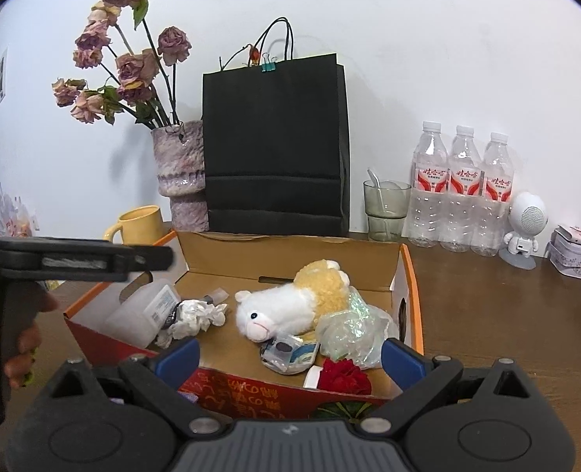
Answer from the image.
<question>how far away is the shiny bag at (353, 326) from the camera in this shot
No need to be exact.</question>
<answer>23 centimetres</answer>
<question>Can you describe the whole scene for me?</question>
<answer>A cardboard box with red outer sides sits open on a dark wooden table, holding a white and tan plush toy, clear plastic packaging, a red rose and other small items. Behind it are a vase of dusty pink flowers, a yellow mug, a tall black paper bag, a glass, three clear bottles and a small white device against a pale wall. A black gripper with blue parts is in the foreground, and another dark mechanical arm and part of a hand show at the left.</answer>
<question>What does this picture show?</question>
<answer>It shows an open cardboard box of odds and ends, including a plush toy and plastic packaging, on a dark wooden table with a black paper bag, bottles and a vase of flowers behind it.</answer>
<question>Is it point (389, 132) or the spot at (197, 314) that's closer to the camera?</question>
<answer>the spot at (197, 314)</answer>
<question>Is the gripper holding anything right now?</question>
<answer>No, the gripper at the bottom of the view isn't holding anything.</answer>
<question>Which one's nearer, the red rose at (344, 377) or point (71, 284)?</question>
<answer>the red rose at (344, 377)</answer>
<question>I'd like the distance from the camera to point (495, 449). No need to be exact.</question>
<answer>3 centimetres</answer>
